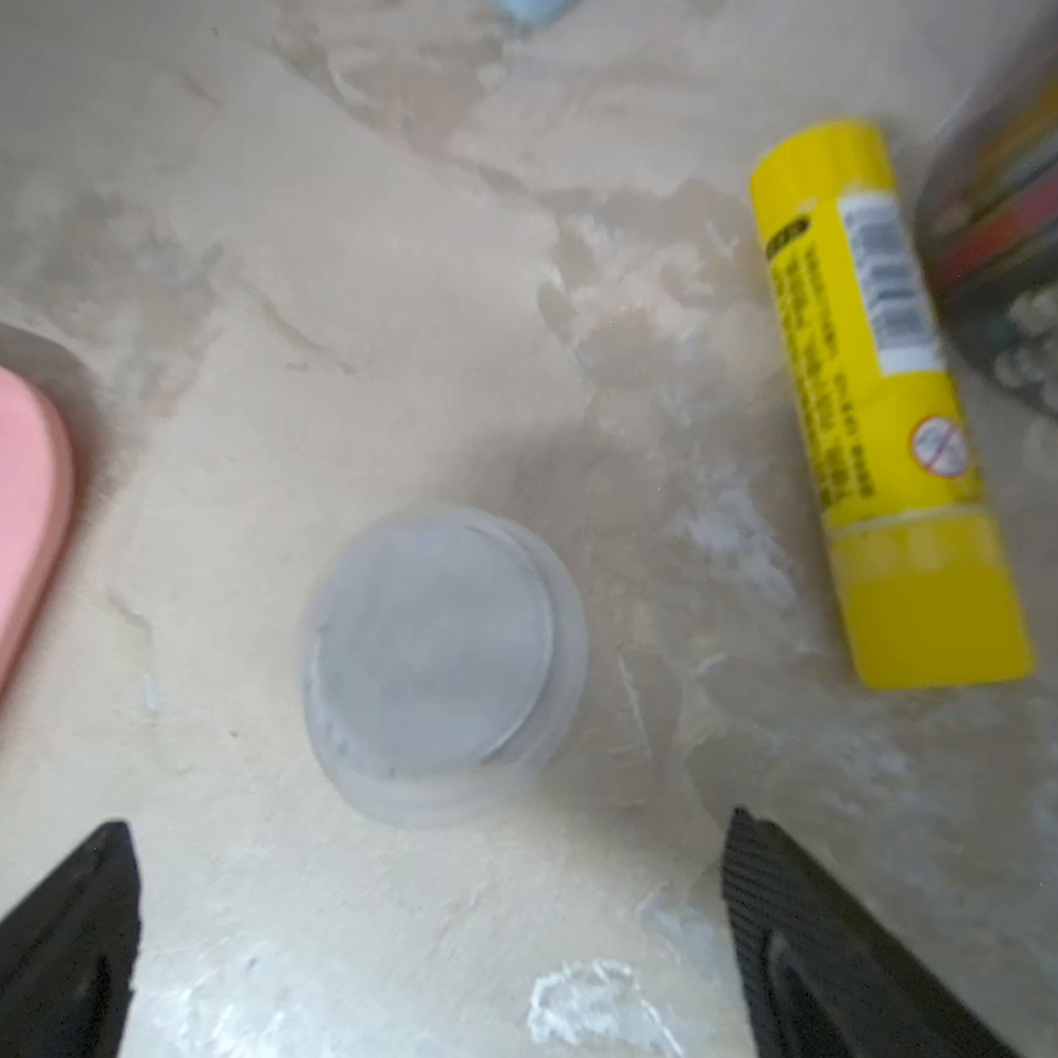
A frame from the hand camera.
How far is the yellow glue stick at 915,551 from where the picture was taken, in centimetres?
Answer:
Roughly 11.8 cm from the viewpoint.
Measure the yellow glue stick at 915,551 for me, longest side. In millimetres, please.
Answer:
My estimate is 98 mm.
